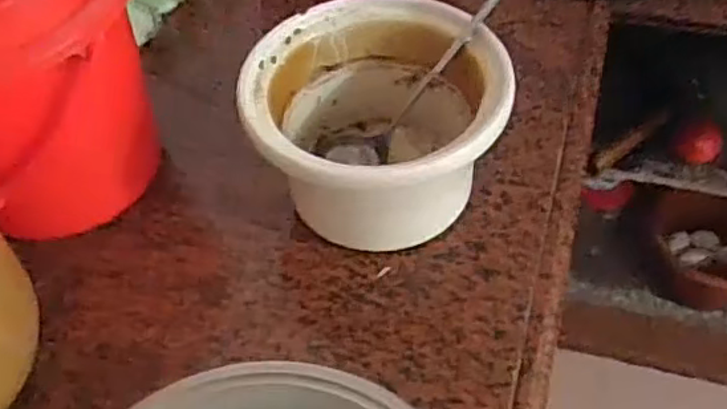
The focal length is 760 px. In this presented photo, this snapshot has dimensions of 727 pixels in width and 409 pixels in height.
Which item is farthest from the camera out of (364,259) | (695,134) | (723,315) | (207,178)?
(723,315)

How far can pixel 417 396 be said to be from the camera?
546 millimetres

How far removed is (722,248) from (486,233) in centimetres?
81.2

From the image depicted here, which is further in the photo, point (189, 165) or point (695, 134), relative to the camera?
point (695, 134)

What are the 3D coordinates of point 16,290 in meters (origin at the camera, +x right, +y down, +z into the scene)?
(-0.251, 0.062, 0.544)

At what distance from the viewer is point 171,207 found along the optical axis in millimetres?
660

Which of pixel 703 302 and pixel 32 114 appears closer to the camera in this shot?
pixel 32 114

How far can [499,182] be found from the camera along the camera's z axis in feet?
2.173

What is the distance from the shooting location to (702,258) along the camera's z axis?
4.238ft

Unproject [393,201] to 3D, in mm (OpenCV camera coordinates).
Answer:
(24, -3, 614)

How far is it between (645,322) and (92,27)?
1.095 m

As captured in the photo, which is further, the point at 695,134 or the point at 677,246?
the point at 677,246

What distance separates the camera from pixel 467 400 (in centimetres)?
54.3

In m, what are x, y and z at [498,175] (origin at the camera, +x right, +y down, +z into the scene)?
(0.118, -0.025, 0.669)

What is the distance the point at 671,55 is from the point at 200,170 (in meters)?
0.759

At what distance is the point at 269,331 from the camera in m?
0.583

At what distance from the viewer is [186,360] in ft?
1.890

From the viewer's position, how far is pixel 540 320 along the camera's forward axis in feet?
1.894

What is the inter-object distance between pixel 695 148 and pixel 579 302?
37.2 centimetres

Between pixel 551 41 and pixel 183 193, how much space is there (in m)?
0.383

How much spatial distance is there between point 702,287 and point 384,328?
2.969 feet

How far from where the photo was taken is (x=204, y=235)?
64.0cm

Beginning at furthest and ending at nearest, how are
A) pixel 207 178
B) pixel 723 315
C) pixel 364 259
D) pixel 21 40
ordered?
pixel 723 315, pixel 207 178, pixel 364 259, pixel 21 40
